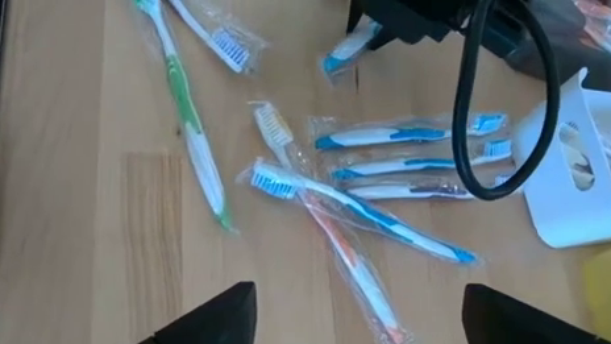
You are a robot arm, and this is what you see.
side shift to align with the toothbrush near (178, 94) - Left by 10.5 centimetres
forward distance from fingertips along the gripper's pointing direction to the toothbrush near (178, 94) - 19.2 centimetres
Image vertical correction to aim the fingers at the toothbrush near (178, 94) - Up
